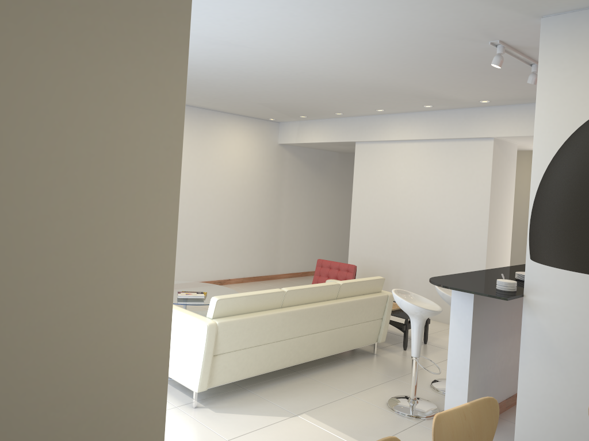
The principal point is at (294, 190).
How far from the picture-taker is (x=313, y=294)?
501 cm

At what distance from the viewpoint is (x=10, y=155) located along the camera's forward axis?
1.64 m

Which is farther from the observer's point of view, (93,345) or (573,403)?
(573,403)

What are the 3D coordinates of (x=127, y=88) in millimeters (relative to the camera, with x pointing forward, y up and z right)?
(1904, 381, -623)

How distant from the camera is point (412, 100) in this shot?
23.2 feet

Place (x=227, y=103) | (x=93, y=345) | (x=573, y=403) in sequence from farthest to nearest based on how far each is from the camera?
(x=227, y=103), (x=573, y=403), (x=93, y=345)

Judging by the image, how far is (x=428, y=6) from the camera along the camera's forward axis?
356cm

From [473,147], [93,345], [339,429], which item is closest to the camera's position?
[93,345]

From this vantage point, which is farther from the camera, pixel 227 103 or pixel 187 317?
pixel 227 103

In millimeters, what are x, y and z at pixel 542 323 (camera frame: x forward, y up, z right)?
(3520, -922, 1716)

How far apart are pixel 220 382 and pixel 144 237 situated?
2.75 metres

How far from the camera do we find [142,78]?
6.37 feet

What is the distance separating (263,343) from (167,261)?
2.74 m

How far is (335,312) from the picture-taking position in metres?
5.17

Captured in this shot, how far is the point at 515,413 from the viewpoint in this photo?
4491mm

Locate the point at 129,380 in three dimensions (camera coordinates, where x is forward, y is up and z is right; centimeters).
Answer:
(196, -73, -64)

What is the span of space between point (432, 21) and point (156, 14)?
2.54 m

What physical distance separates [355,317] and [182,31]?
408cm

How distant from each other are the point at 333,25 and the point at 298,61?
1256mm

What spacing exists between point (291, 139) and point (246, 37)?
548 cm

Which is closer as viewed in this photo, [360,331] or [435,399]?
[435,399]

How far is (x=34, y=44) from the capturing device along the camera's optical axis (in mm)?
1672

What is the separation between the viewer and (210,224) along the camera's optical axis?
363 inches
